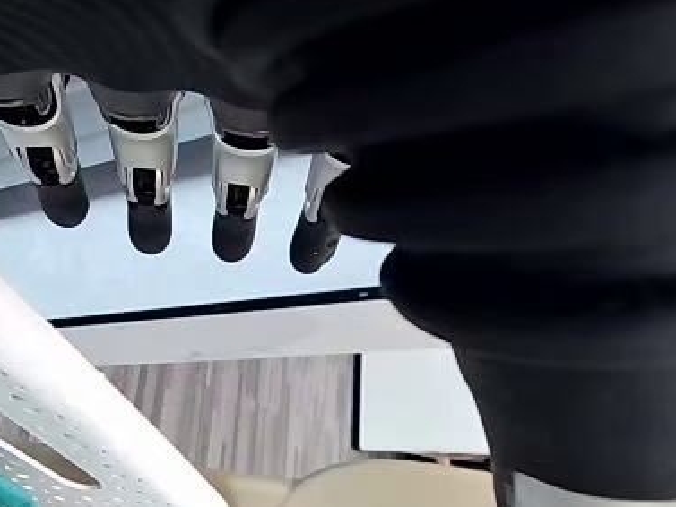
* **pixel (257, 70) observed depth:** 6 centimeters
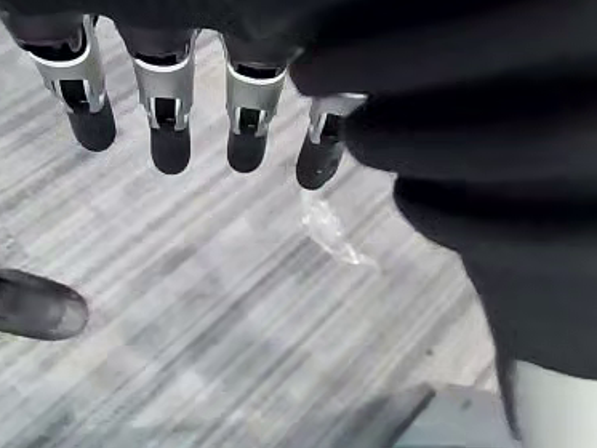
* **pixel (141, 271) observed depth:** 56 centimeters
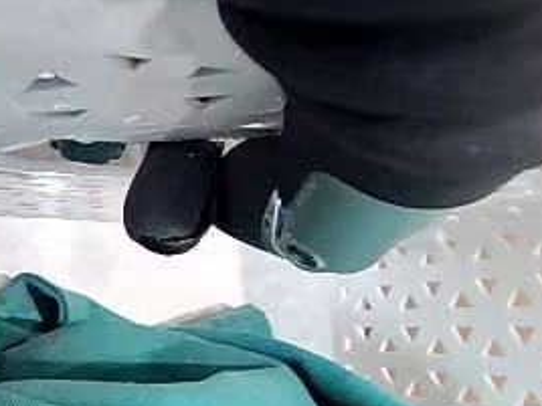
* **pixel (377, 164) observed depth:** 9 centimeters
